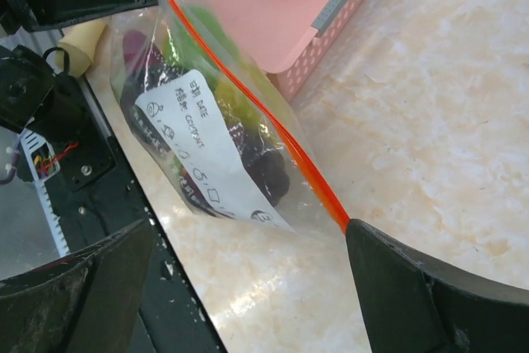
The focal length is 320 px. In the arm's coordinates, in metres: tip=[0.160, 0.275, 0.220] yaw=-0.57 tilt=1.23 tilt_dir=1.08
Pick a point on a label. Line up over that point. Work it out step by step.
Label: pixel (177, 104)
Going straight down, the gripper lands at: (295, 268)
Gap right in the picture ≈ -0.058 m
Gap up in the picture ≈ 0.090 m
Picture right, in the arm's axes = (cos(yaw), sin(yaw)) = (cos(-0.57), sin(-0.57)) = (0.842, -0.540)
Picture up, in the arm's axes = (-sin(yaw), cos(yaw)) = (0.540, 0.842)
Move = gap right × picture right + gap up × picture up = -0.058 × (0.842, -0.540) + 0.090 × (0.540, 0.842) = (0.000, 0.107) m
Goal = tip + move = (0.160, 0.275) + (0.000, 0.107) = (0.160, 0.382) m
Distance to move = √(0.000² + 0.107²) = 0.107 m
Lined up before the move (within 0.02 m)? 0.107 ≥ 0.02, so no
